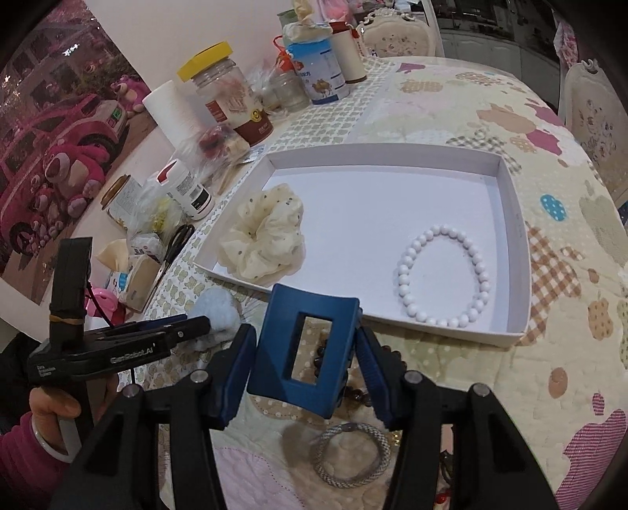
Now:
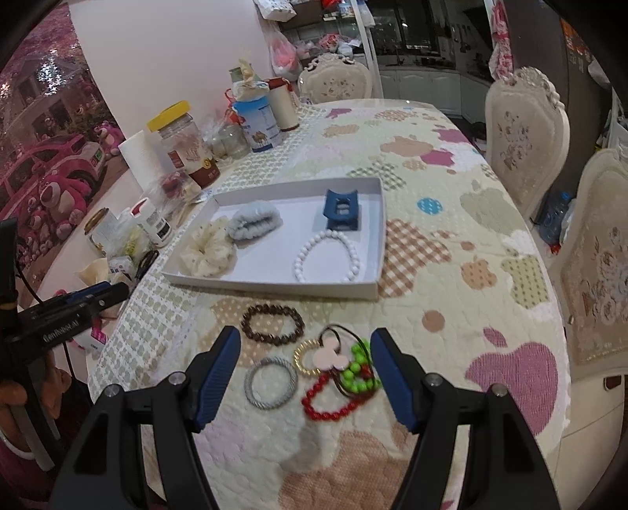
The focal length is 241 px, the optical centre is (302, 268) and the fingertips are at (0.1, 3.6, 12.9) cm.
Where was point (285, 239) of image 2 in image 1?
[377, 228]
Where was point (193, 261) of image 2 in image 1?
[239, 254]
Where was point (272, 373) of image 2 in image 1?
[356, 443]
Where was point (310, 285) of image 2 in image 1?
[431, 327]
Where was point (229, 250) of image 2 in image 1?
[294, 238]
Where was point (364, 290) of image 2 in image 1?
[504, 340]
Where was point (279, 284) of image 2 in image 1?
[385, 319]
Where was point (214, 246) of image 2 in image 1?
[270, 230]
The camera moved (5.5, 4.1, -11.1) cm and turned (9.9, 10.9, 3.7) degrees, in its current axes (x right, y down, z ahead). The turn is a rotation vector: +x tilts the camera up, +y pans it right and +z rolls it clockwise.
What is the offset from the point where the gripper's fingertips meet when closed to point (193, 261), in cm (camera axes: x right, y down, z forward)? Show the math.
In image 1: (239, 254)
Lens distortion: small
Corrected for the turn = (239, 254) rotated by (-9.9, -10.9, -3.7) degrees = (187, 302)
Shift in y = 302 - 261 = 41 px
Pixels from centre = 302 - 268 = 34 px
Depth = (focal length * move down - pixels from centre * move ahead) / shift = (241 * 4.1 - 34 * (-11.1)) / 41 = (988.1 - (-377.4)) / 41 = 1365.5 / 41 = 33.3 cm
Right of the camera ~ -16.3 cm
Down from the camera ~ -1.0 cm
From the fingertips = (right, down, depth) - fingertips = (-16.3, -1.0, 33.3) - (0.1, 3.6, 12.9) = (-16.4, -4.6, 20.4) cm
Would the fingertips close on that exact spot? no
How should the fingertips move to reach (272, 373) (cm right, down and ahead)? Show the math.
In image 1: (356, 443)
Lens distortion: too large to triangulate
Estimated depth ~ 23.5 cm
Right of the camera ~ -3.2 cm
Down from the camera ~ 11.0 cm
From the fingertips = (right, down, depth) - fingertips = (-3.2, 11.0, 23.5) - (0.1, 3.6, 12.9) = (-3.3, 7.4, 10.6) cm
Would the fingertips close on that exact spot? no
